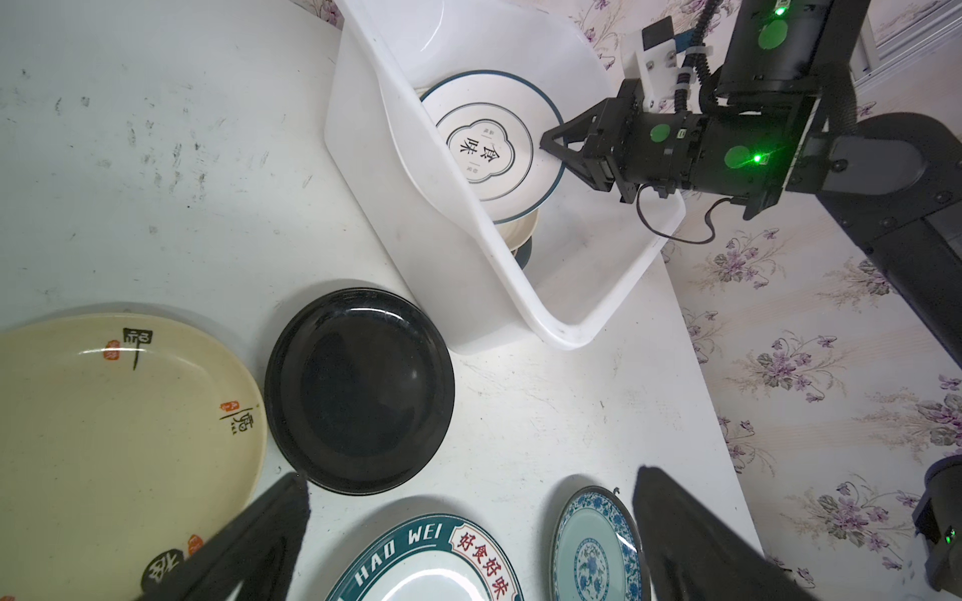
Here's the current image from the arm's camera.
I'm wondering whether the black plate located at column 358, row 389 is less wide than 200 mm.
Yes
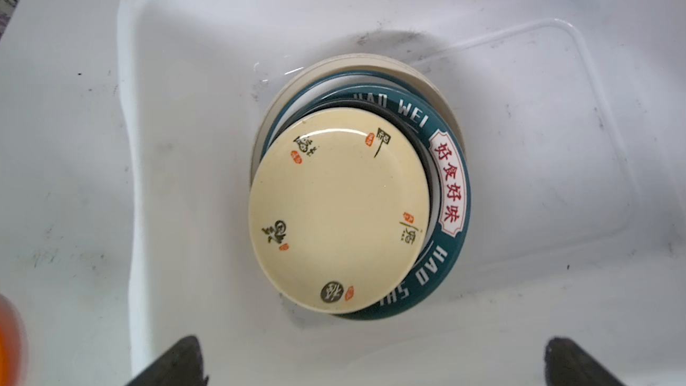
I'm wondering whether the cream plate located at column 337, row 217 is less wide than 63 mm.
No
